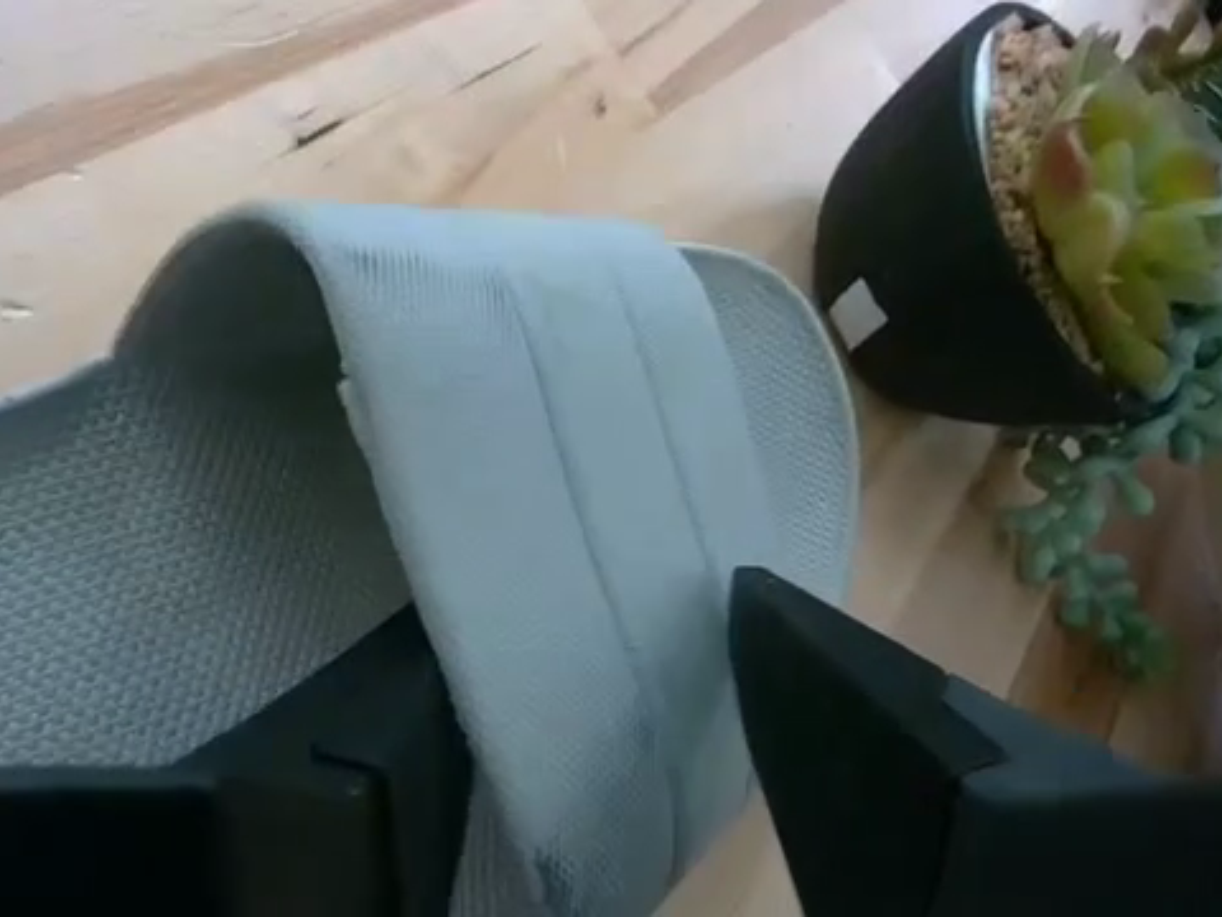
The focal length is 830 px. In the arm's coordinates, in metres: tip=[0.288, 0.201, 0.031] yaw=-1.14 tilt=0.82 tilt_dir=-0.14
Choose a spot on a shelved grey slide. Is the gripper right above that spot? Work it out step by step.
Shelved grey slide: at (482, 416)
Where the gripper would land: (623, 609)
Error right in the picture: about -0.030 m
Error up in the picture: about 0.015 m
Picture right, in the arm's axes = (cos(yaw), sin(yaw)) = (cos(-1.14), sin(-1.14)) = (0.418, -0.909)
Picture up, in the arm's axes = (-sin(yaw), cos(yaw)) = (0.909, 0.418)
Move = error right * picture right + error up * picture up = -0.030 * (0.418, -0.909) + 0.015 * (0.909, 0.418) = (0.001, 0.034) m
Goal = tip + move = (0.288, 0.201) + (0.001, 0.034) = (0.289, 0.235) m
Distance to move = sqrt(0.001^2 + 0.034^2) = 0.034 m
Lined up (within 0.02 m)? 0.034 >= 0.02, so no
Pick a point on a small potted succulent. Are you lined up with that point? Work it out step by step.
Small potted succulent: at (1088, 243)
Where the gripper would land: (623, 609)
Error right in the picture: about 0.092 m
Error up in the picture: about 0.071 m
Picture right, in the arm's axes = (cos(yaw), sin(yaw)) = (cos(-1.14), sin(-1.14)) = (0.418, -0.909)
Picture up, in the arm's axes = (-sin(yaw), cos(yaw)) = (0.909, 0.418)
Move = error right * picture right + error up * picture up = 0.092 * (0.418, -0.909) + 0.071 * (0.909, 0.418) = (0.103, -0.054) m
Goal = tip + move = (0.288, 0.201) + (0.103, -0.054) = (0.391, 0.147) m
Distance to move = sqrt(0.103^2 + (-0.054)^2) = 0.116 m
Lined up (within 0.02 m)? 0.116 >= 0.02, so no
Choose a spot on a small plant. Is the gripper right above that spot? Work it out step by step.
Small plant: at (1195, 149)
Where the gripper would land: (623, 609)
Error right in the picture: about 0.116 m
Error up in the picture: about 0.094 m
Picture right, in the arm's axes = (cos(yaw), sin(yaw)) = (cos(-1.14), sin(-1.14)) = (0.418, -0.909)
Picture up, in the arm's axes = (-sin(yaw), cos(yaw)) = (0.909, 0.418)
Move = error right * picture right + error up * picture up = 0.116 * (0.418, -0.909) + 0.094 * (0.909, 0.418) = (0.134, -0.066) m
Goal = tip + move = (0.288, 0.201) + (0.134, -0.066) = (0.422, 0.135) m
Distance to move = sqrt(0.134^2 + (-0.066)^2) = 0.149 m
Lined up (within 0.02 m)? 0.149 >= 0.02, so no
